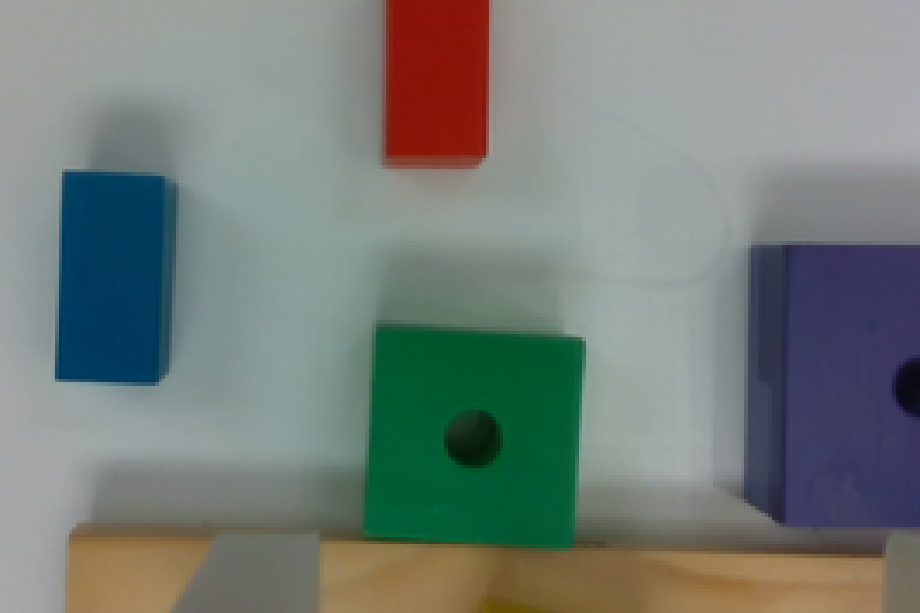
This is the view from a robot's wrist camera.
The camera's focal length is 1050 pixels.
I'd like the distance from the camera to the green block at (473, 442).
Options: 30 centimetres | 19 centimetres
30 centimetres
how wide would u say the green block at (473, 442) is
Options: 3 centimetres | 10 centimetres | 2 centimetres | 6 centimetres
6 centimetres
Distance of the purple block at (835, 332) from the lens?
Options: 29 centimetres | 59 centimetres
29 centimetres
